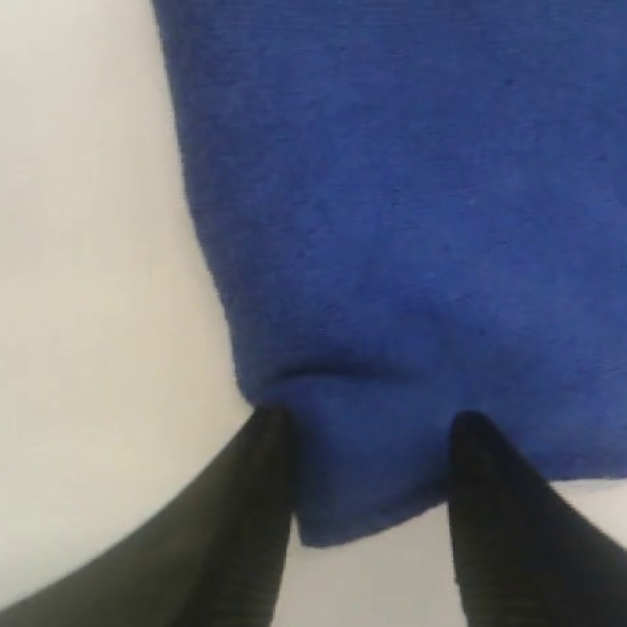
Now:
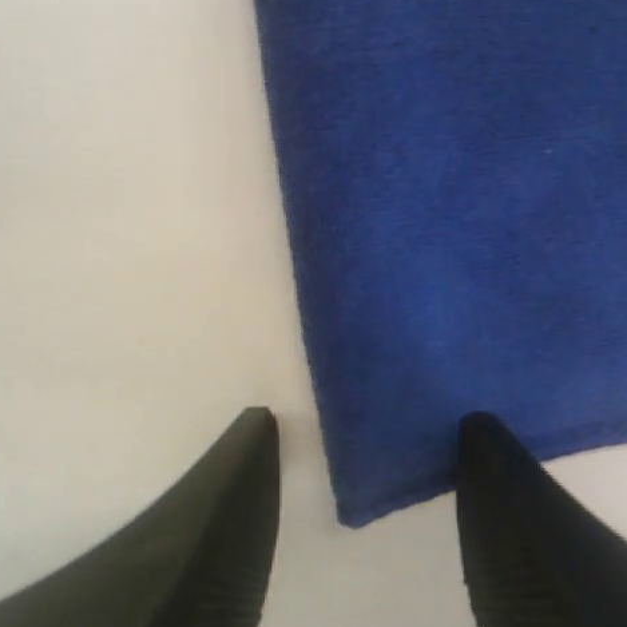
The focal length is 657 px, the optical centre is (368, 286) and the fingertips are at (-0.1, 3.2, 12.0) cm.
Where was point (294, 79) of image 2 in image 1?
[208, 142]
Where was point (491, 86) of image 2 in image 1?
[413, 140]
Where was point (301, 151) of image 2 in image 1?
[217, 216]
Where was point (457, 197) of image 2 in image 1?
[387, 249]
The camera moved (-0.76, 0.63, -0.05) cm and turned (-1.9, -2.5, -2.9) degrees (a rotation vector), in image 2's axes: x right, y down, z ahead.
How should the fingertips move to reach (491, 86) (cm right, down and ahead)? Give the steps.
Match in image 1: (413, 140)
Lens distortion: small
Without the rotation = (413, 140) rotated by (1.9, 2.5, 2.9) degrees = (450, 120)
Disparity in x = 450 − 491 = -41 px
Pixels from centre = 450 − 368 = 82 px
Depth = (focal length × move right − pixels from centre × move ahead) / disparity = (657 × (-0.76) − 82 × (-0.05)) / (-41) = (-499.32 − (-4.1)) / (-41) = -495.22 / (-41) = 12.1 cm
Right of the camera = (x − centre x) × depth / focal length = (491 − 368) × 12.1 / 657 = 2.3 cm
Down from the camera = (y − centre y) × depth / focal length = (86 − 286) × 12.1 / 657 = -3.7 cm
Offset = (right, down, depth) − fingertips = (2.3, -3.7, 12.1) − (-0.1, 3.2, 12.0) = (2.4, -6.9, 0.1) cm
Between the fingers? no
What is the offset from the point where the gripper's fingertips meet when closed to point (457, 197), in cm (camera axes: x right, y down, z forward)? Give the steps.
Match in image 1: (387, 249)
Lens distortion: small
Without the rotation = (387, 249) rotated by (1.9, 2.5, 2.9) degrees = (418, 229)
Disparity in x = 418 − 457 = -39 px
Pixels from centre = 418 − 368 = 50 px
Depth = (focal length × move right − pixels from centre × move ahead) / disparity = (657 × (-0.76) − 50 × (-0.05)) / (-39) = (-499.32 − (-2.5)) / (-39) = -496.82 / (-39) = 12.7 cm
Right of the camera = (x − centre x) × depth / focal length = (457 − 368) × 12.7 / 657 = 1.7 cm
Down from the camera = (y − centre y) × depth / focal length = (197 − 286) × 12.7 / 657 = -1.7 cm
Offset = (right, down, depth) − fingertips = (1.7, -1.7, 12.7) − (-0.1, 3.2, 12.0) = (1.8, -4.9, 0.7) cm
Between the fingers? no
